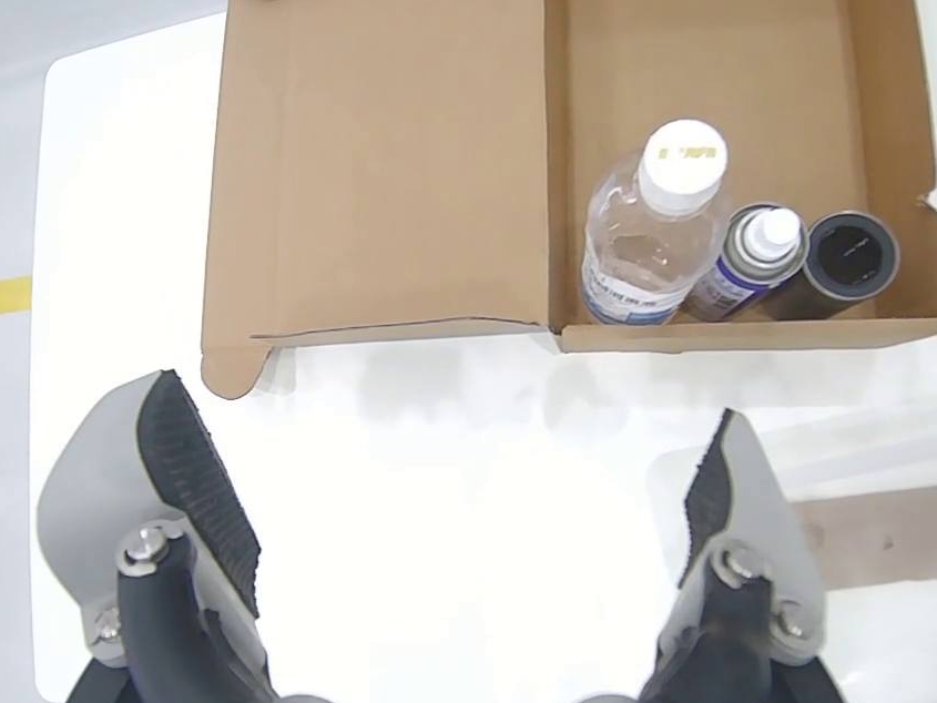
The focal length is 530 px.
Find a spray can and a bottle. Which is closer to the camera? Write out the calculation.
Spray can: pixel (764, 248), depth ≈ 25.7 cm
Bottle: pixel (657, 220), depth ≈ 21.5 cm
Depths: 21.5 < 25.7
Closer to the camera: bottle
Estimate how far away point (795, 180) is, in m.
0.353
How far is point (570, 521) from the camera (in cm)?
36.9
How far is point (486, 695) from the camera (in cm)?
37.1
